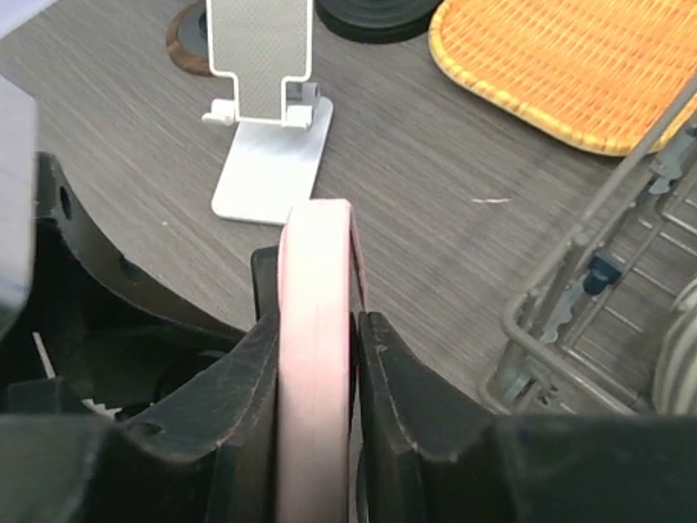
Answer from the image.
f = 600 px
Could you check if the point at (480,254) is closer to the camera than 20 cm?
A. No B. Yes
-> A
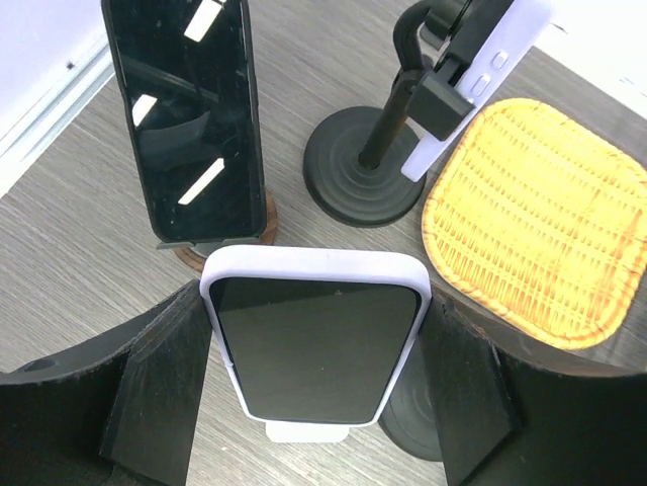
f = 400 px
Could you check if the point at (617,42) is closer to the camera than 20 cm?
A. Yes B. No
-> B
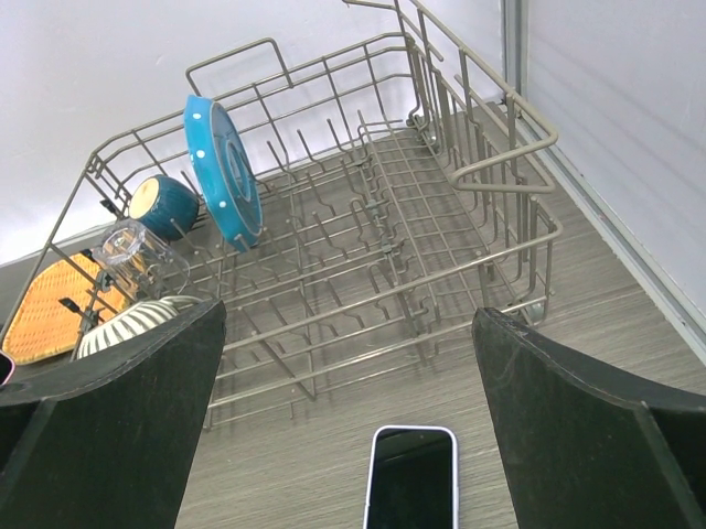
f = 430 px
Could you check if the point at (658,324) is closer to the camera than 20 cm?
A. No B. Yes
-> A
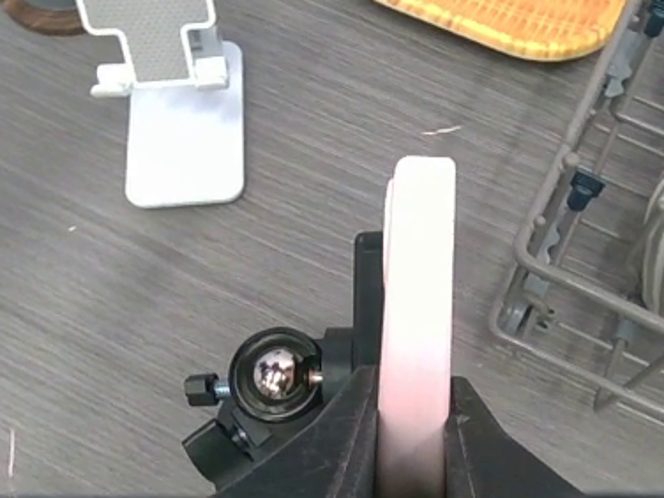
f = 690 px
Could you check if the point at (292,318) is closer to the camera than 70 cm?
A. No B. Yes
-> B
